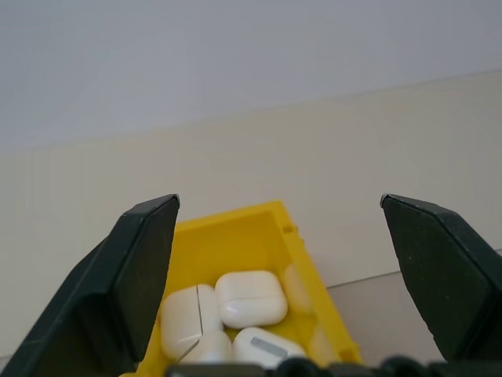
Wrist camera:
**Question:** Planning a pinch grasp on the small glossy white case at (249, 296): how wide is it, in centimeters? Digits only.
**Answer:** 4.7

